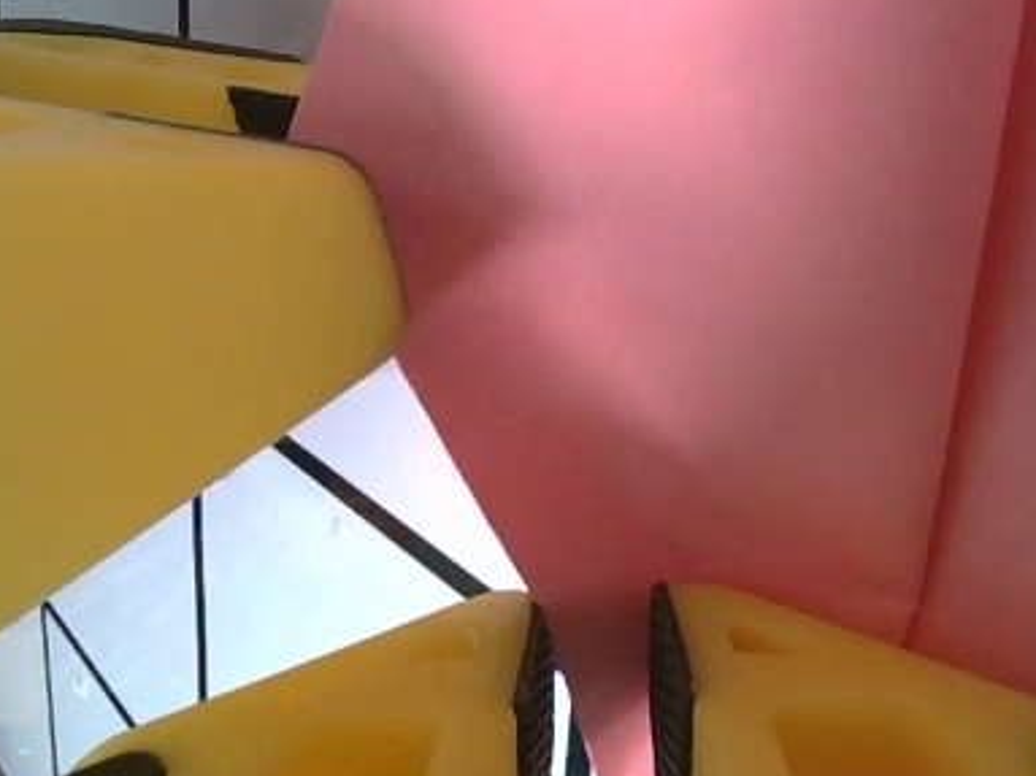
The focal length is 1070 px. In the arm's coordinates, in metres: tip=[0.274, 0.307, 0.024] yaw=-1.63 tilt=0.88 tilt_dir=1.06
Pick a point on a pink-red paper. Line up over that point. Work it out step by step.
Pink-red paper: at (885, 60)
Spot straight below the gripper: (619, 636)
Error right in the picture ≈ 0.023 m
Error up in the picture ≈ 0.049 m
Picture right, in the arm's axes = (cos(yaw), sin(yaw)) = (cos(-1.63), sin(-1.63)) = (-0.059, -0.998)
Picture up, in the arm's axes = (-sin(yaw), cos(yaw)) = (0.998, -0.059)
Move = error right * picture right + error up * picture up = 0.023 * (-0.059, -0.998) + 0.049 * (0.998, -0.059) = (0.048, -0.026) m
Goal = tip + move = (0.274, 0.307) + (0.048, -0.026) = (0.322, 0.281) m
Length of the move = sqrt(0.048^2 + (-0.026)^2) = 0.055 m
Already lined up (within 0.02 m)? 0.055 >= 0.02, so no
